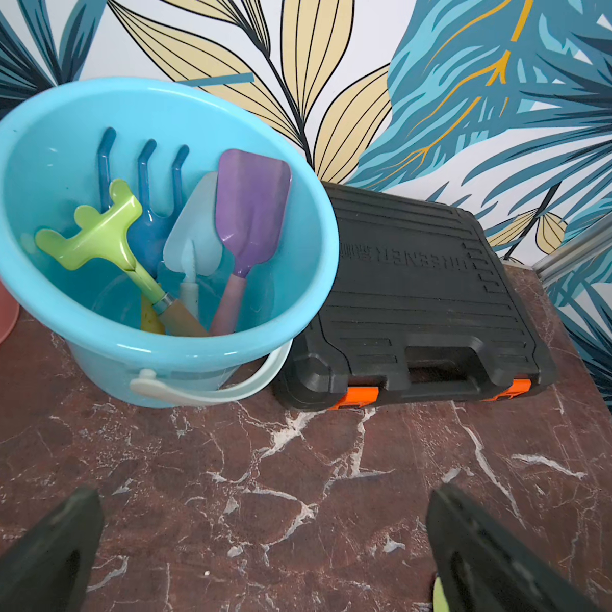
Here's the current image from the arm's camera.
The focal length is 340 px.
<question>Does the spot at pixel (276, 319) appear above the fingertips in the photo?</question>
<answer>yes</answer>
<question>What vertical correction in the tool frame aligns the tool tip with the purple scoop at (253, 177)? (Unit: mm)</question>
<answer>up: 46 mm</answer>
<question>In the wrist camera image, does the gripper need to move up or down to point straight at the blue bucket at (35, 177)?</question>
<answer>up</answer>
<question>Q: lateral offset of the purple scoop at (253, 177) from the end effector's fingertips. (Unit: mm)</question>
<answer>left: 9 mm</answer>
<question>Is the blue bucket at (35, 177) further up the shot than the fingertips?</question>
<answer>yes</answer>
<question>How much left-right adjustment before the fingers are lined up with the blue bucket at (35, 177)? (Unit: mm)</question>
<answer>left: 145 mm</answer>
